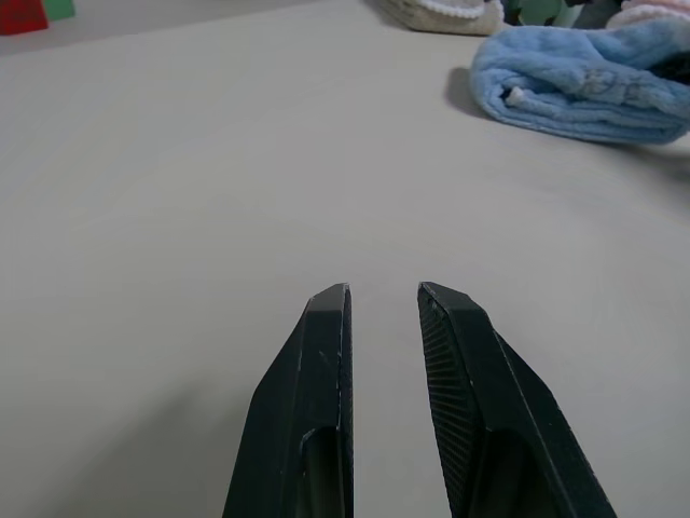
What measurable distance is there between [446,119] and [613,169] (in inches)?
4.80

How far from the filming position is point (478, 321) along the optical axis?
2.97 inches

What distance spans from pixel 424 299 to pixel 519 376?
2.9 centimetres

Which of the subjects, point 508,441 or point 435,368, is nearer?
point 508,441

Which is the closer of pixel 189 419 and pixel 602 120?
pixel 189 419

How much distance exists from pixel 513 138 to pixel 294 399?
11.98 inches

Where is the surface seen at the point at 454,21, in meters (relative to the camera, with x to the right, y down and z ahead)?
(0.132, -0.289, 0.506)

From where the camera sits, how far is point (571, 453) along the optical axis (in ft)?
0.189

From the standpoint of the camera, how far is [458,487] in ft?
0.223

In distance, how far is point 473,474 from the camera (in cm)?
6.3

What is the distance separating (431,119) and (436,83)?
8.0cm

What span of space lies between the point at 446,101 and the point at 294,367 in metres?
0.331

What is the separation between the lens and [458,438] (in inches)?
2.64

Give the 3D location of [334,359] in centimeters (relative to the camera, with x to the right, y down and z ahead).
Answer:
(-0.1, 1.5, 6.7)

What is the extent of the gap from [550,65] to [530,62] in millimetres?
14

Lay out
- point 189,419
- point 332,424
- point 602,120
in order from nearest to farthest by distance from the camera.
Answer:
point 332,424
point 189,419
point 602,120

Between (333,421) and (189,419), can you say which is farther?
(189,419)

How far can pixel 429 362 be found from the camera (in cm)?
8.6

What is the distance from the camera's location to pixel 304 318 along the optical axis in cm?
7.7

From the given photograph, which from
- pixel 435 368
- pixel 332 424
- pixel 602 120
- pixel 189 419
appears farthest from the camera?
pixel 602 120

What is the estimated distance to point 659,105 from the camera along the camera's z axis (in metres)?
0.297

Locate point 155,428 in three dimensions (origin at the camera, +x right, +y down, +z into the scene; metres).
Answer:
(-0.053, 0.047, 0.120)

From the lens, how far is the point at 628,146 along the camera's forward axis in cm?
32.7
